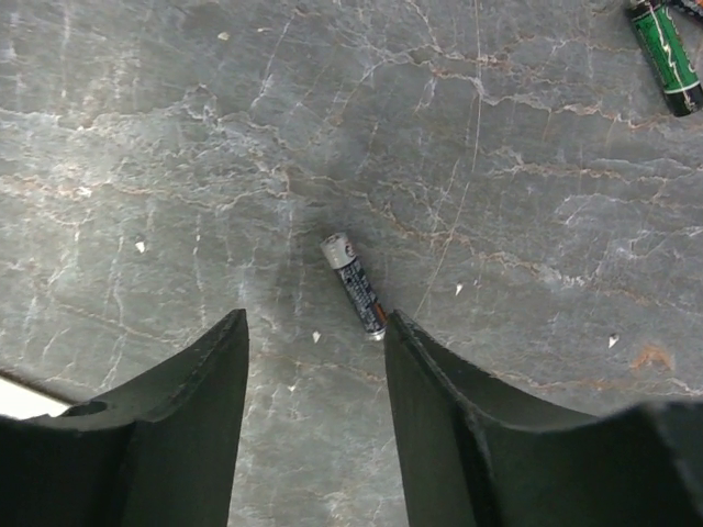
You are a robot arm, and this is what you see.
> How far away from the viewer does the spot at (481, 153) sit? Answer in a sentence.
The depth is 6.7 in.
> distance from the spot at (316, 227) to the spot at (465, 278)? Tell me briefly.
roughly 2.4 in
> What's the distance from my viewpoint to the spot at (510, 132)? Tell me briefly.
Maybe 6.7 in.
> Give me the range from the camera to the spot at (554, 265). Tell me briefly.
Depth: 7.4 in.
